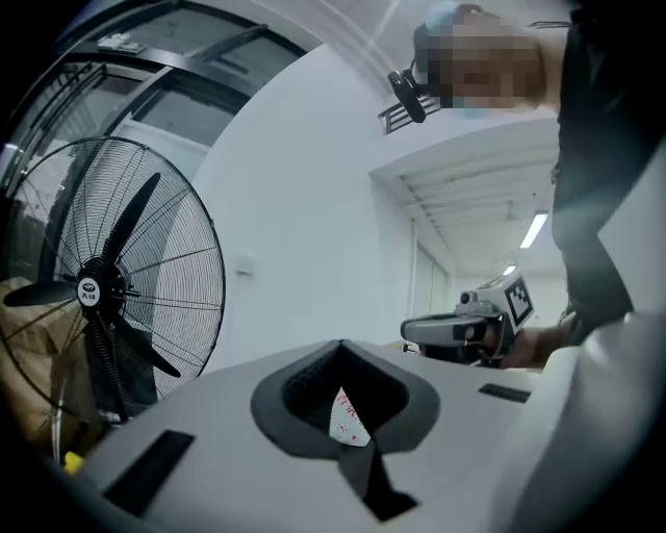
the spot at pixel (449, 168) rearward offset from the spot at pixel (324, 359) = 1.269 m.
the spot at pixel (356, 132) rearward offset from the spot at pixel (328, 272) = 0.289 m.
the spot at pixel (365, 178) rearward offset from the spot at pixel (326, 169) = 0.337 m.
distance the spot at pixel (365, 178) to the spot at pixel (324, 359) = 1.613 m.
